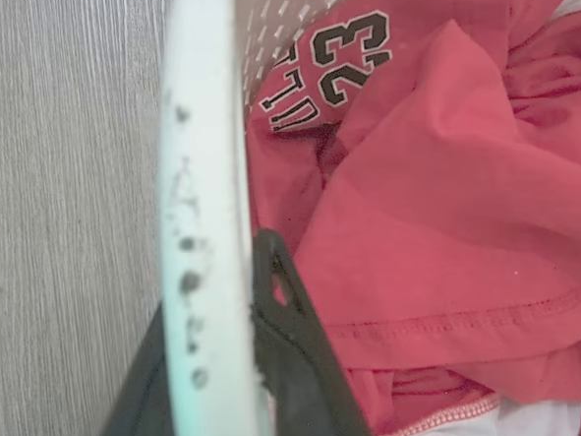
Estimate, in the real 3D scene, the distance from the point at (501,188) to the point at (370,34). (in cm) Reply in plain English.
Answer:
Going straight from the point at (501,188) to the point at (370,34) covers 7.2 cm.
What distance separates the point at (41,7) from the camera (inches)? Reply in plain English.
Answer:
The camera sees the point at (41,7) at a depth of 14.0 in.
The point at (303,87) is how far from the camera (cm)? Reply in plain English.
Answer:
Relative to the camera, the point at (303,87) sits at a depth of 17.9 cm.
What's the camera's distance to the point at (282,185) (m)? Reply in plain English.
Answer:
In this image, the depth of the point at (282,185) is roughly 0.184 m.
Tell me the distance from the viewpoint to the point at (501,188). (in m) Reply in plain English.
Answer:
In camera coordinates, the point at (501,188) has a depth of 0.146 m.
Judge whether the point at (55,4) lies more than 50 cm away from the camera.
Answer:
No.
